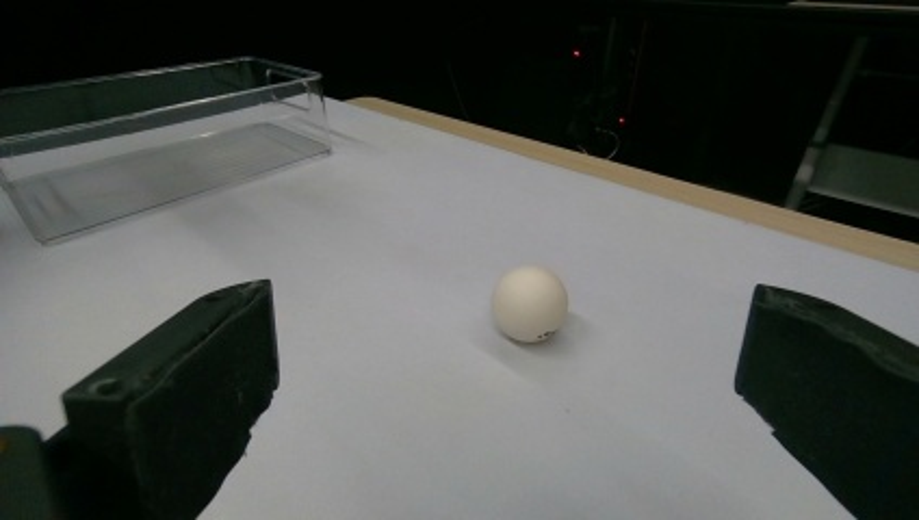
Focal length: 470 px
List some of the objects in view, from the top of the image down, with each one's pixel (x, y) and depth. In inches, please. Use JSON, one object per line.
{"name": "clear plastic container", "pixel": [76, 157], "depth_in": 13.2}
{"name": "white ball", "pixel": [529, 304], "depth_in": 9.0}

